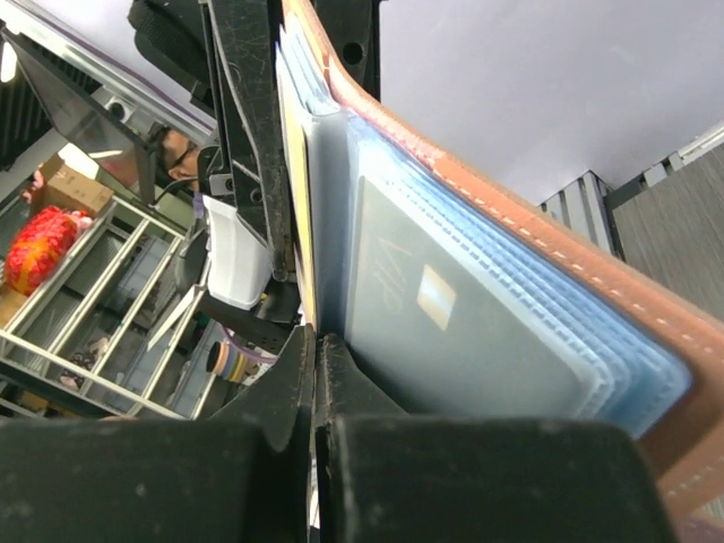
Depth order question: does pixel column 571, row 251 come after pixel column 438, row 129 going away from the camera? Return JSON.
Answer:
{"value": false}
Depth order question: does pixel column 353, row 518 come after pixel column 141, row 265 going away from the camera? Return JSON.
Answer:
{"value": false}
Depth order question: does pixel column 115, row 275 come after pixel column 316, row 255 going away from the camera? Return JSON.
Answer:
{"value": true}
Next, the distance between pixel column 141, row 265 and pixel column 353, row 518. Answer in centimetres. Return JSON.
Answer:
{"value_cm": 433.7}
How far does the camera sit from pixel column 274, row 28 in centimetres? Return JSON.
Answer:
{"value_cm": 17.3}
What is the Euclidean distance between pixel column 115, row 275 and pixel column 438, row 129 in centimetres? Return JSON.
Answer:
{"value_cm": 379.4}
